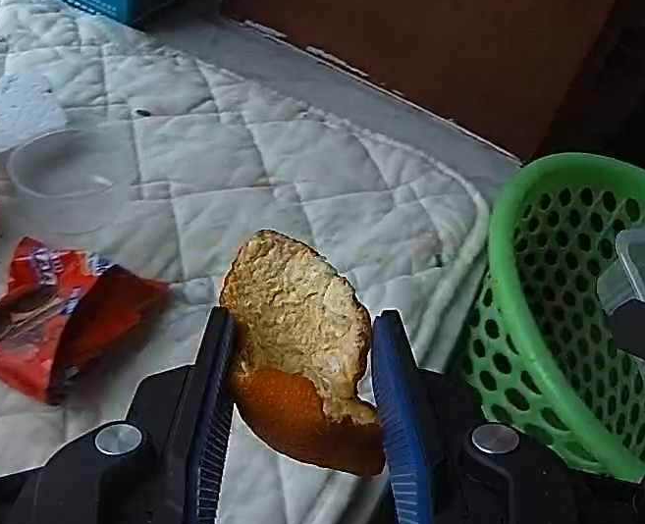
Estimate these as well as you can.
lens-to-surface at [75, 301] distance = 257 millimeters
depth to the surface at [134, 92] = 404 millimeters
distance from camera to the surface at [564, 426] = 279 millimeters
